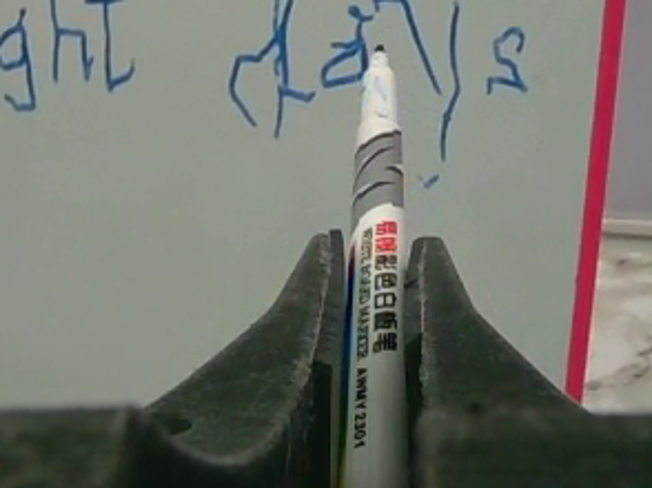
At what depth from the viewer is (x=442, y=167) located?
26.7 cm

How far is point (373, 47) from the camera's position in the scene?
26.3 centimetres

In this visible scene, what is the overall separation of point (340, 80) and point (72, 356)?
0.485ft

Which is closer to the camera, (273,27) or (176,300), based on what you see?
(273,27)

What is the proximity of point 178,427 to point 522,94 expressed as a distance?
7.73 inches

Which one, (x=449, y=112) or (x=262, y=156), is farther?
(x=262, y=156)

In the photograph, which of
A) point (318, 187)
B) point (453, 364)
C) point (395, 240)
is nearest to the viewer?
point (453, 364)

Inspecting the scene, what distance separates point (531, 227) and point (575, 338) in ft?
0.124

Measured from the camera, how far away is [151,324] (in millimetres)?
320

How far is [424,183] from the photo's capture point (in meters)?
0.270

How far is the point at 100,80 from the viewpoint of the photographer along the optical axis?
0.299 meters

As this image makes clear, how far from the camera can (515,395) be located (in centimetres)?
8.4

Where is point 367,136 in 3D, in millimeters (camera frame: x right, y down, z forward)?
(8, -22, 175)

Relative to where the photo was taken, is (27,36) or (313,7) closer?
(313,7)

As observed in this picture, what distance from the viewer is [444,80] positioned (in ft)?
0.847

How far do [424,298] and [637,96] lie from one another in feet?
1.728

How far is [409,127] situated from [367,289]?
142 millimetres

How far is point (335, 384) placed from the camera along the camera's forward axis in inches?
4.13

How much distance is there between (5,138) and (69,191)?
0.100ft

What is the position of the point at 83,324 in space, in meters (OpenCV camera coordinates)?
(-0.087, 0.028, 0.330)

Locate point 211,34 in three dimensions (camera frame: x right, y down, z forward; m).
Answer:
(-0.037, -0.068, 0.280)

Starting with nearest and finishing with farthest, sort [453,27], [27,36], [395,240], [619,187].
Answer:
1. [395,240]
2. [453,27]
3. [27,36]
4. [619,187]

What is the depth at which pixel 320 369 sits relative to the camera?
3.76 inches
